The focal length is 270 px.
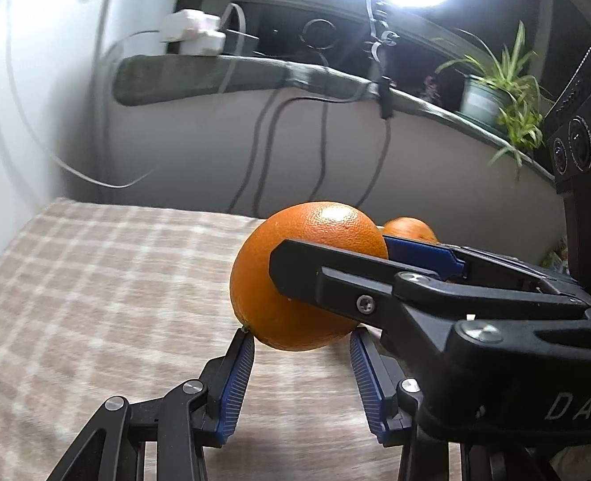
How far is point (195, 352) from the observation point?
0.563ft

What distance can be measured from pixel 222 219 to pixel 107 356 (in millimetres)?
202

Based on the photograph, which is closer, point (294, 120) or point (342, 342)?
point (342, 342)

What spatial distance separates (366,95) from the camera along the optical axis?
0.366m

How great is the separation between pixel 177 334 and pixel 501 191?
63.9 cm

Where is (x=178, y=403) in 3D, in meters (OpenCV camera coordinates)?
(-0.034, 0.045, 0.062)

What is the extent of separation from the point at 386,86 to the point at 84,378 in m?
0.489

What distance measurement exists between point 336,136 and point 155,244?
31.2cm

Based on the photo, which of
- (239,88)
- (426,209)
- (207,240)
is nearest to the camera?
(207,240)

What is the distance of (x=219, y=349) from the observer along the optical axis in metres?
0.178

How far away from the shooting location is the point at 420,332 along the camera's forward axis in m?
0.040

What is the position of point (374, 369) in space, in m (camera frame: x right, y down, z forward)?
(0.025, 0.041, 0.078)

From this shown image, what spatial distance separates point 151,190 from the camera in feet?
1.447

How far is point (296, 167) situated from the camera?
44.2 cm

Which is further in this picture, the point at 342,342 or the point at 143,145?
the point at 143,145

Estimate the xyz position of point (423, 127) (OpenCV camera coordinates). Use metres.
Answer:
(0.216, -0.198, 0.403)

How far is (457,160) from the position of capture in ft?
1.428

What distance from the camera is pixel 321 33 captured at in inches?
18.49

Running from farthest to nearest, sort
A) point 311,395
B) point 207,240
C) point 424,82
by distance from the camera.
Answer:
point 424,82, point 207,240, point 311,395

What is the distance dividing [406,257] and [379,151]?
352 mm

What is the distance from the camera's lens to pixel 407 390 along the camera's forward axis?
0.065 metres

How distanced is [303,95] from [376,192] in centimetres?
21.3

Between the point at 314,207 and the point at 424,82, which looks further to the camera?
the point at 424,82
